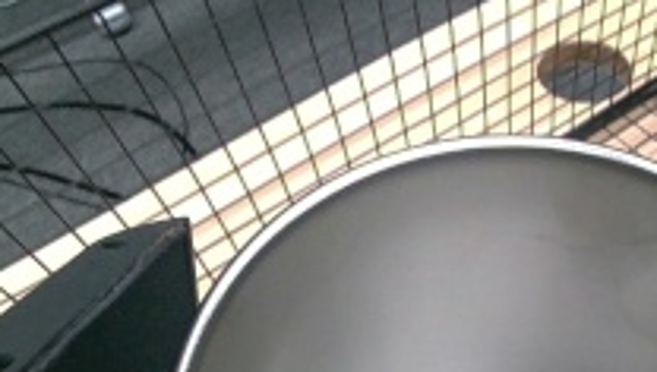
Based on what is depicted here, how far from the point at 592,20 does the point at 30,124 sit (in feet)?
4.15

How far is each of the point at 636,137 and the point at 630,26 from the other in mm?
90

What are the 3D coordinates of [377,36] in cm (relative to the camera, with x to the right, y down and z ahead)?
(10.0, -29.1, 135.2)

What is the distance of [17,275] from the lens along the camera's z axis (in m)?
0.34

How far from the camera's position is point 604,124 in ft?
1.04

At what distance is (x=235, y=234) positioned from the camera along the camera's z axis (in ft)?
1.09

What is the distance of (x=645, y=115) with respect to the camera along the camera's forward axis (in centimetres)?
31.7

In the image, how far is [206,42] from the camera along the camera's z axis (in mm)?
1495

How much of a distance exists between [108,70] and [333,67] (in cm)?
46.2

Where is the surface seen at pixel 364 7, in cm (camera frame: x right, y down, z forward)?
(8.2, -37.4, 146.8)

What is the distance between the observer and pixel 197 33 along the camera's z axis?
59.94 inches

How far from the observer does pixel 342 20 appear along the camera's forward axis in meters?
1.45

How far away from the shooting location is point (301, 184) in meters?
0.34

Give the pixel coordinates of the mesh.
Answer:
[251,77]
